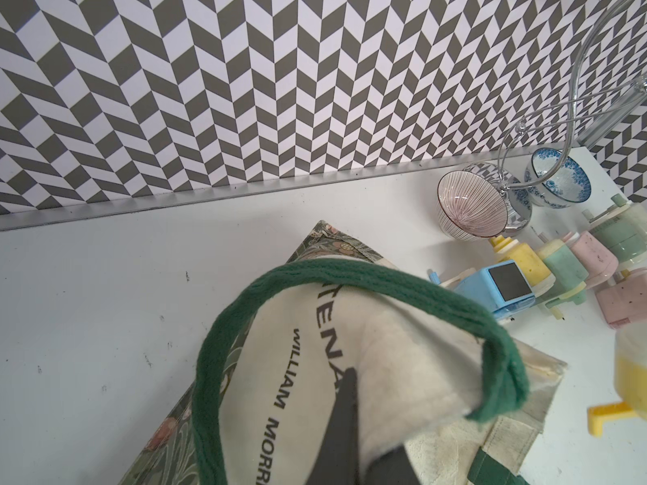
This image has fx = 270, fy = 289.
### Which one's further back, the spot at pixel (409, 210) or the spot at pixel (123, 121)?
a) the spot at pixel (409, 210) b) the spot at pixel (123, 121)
a

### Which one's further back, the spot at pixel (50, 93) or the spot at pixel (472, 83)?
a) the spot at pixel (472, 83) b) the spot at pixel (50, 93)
a

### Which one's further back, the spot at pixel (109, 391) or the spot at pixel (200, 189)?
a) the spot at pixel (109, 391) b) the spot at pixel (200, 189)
b

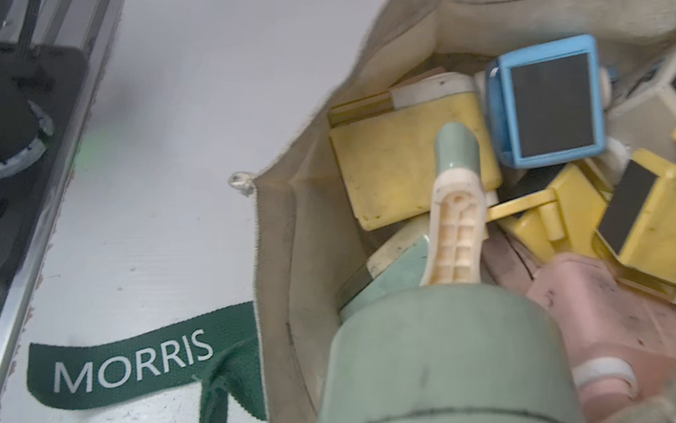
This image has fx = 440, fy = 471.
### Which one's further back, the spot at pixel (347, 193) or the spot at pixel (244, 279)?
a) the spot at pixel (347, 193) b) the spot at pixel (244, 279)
b

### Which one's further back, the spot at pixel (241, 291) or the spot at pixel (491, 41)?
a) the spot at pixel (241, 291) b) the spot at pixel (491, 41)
a

